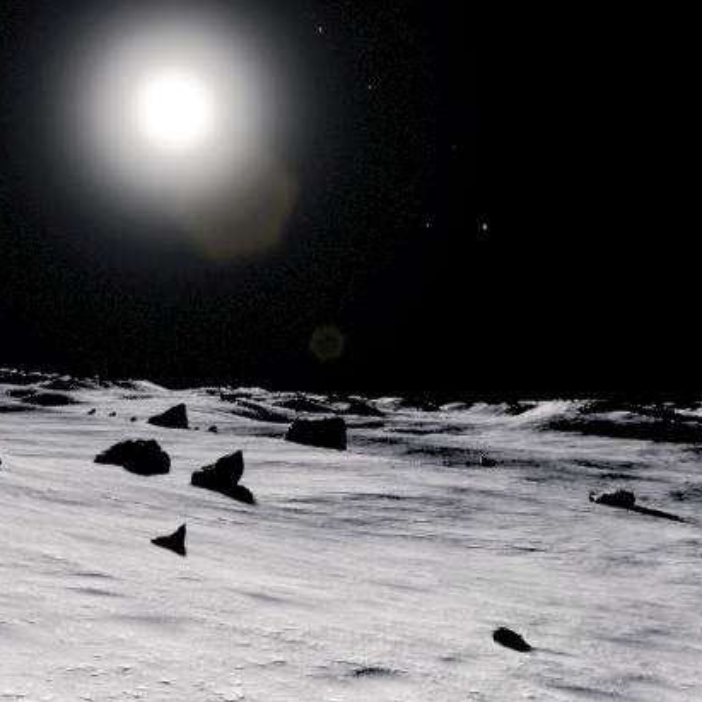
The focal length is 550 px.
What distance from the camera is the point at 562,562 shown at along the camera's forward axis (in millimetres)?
17801

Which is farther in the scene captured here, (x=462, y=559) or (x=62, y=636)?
(x=462, y=559)

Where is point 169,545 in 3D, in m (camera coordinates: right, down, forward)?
(-3.65, 4.04, 10.81)

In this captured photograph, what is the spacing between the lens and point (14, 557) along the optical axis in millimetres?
6993

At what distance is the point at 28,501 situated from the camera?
44.2 feet

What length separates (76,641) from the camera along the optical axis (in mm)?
4106

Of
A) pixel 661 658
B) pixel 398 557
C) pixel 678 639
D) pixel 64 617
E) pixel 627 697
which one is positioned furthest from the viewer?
pixel 398 557

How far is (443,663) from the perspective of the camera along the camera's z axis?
540cm

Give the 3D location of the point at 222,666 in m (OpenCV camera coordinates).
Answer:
(-1.01, 2.53, 4.10)

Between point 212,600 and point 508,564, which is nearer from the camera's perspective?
point 212,600

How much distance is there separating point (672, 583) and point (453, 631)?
1259 centimetres

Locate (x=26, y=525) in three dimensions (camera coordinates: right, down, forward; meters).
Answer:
(-5.73, 3.18, 9.58)

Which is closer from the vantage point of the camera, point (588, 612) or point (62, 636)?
point (62, 636)

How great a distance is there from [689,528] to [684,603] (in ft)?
71.1

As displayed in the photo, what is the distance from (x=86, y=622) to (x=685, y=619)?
12326 millimetres

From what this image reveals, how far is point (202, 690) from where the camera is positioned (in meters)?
3.54

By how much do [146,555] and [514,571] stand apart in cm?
1069

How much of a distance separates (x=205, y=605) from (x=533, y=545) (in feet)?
57.9

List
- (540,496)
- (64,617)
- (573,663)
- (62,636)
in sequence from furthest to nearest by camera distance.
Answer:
(540,496)
(573,663)
(64,617)
(62,636)

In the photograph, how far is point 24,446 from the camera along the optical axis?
205 ft

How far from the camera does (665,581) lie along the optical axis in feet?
53.1

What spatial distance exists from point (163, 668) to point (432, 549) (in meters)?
15.3

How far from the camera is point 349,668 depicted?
463 cm
